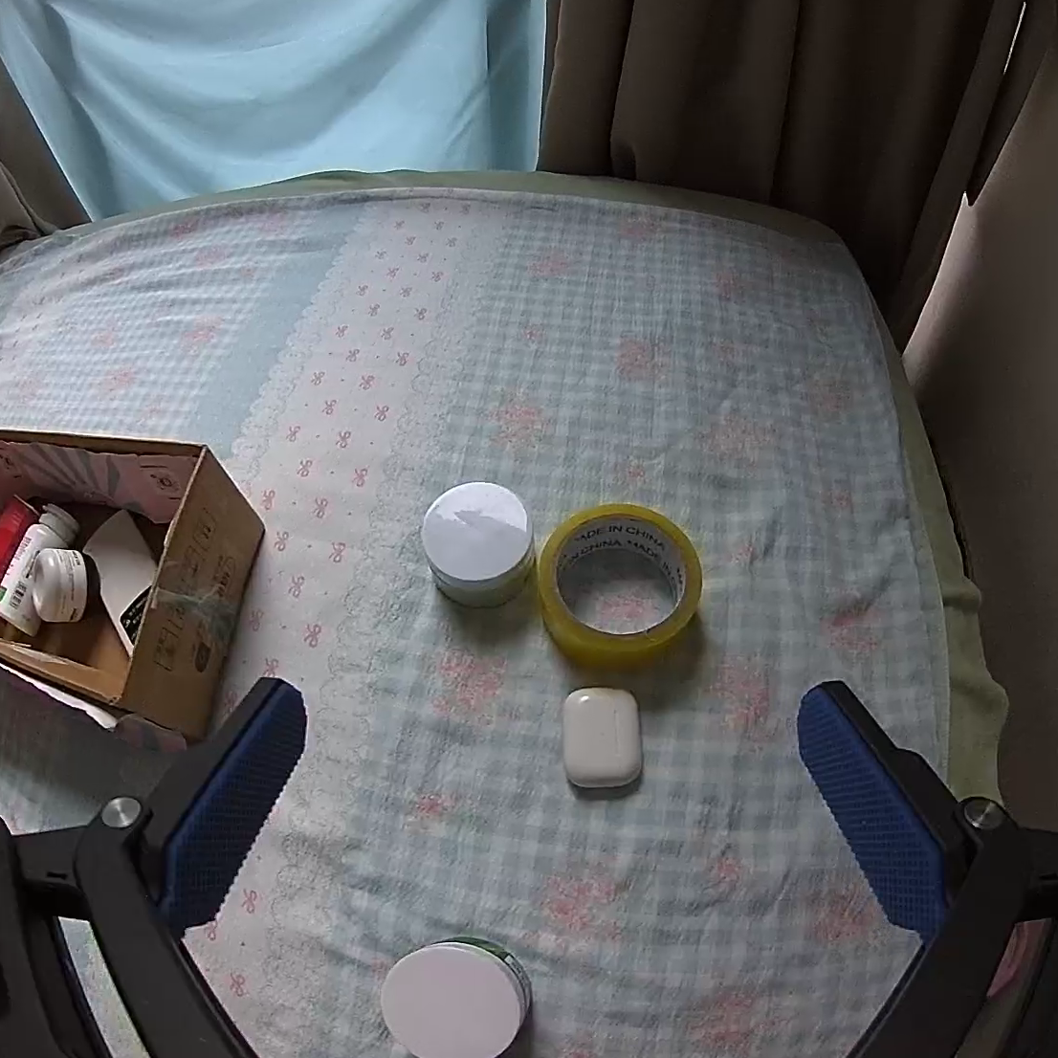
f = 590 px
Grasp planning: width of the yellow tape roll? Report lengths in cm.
9.7 cm.
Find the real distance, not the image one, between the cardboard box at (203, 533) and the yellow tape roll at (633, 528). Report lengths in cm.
27.2 cm.
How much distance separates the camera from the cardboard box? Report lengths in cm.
32.0 cm.
